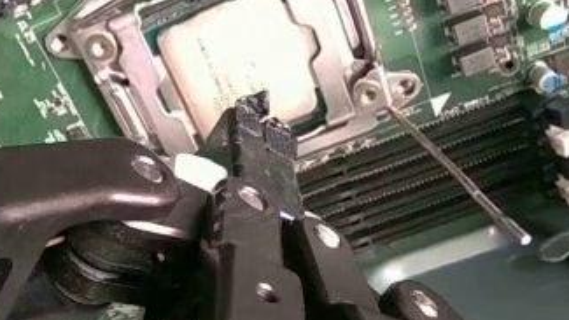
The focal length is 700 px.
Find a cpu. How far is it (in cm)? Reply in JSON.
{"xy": [226, 62], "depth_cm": 20.9}
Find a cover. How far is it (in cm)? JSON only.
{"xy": [323, 2], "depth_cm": 20.0}
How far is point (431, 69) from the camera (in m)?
0.22
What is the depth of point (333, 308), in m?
0.10
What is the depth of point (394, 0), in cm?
20.7
